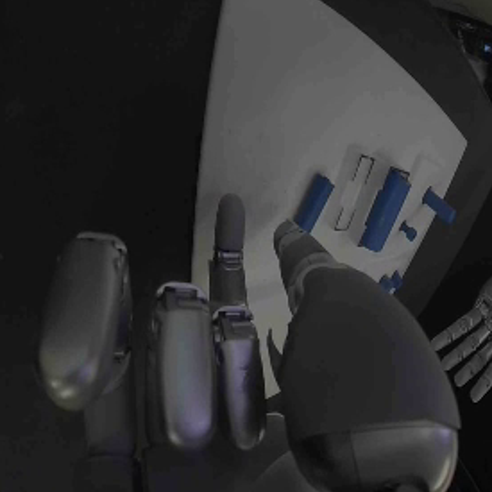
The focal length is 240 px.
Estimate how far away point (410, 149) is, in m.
0.219
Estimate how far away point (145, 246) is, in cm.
13.6
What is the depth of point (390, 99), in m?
0.172
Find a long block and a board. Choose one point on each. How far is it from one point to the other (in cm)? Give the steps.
Long block: pixel (390, 204), depth ≈ 19.4 cm
Board: pixel (288, 65), depth ≈ 11.9 cm
Difference across the image ≈ 10.9 cm
Depth difference = 19.4 - 11.9 = 7.5 cm
Total distance = √(difference across the image² + depth difference²) = √(10.9² + 7.5²) = 13.2 cm
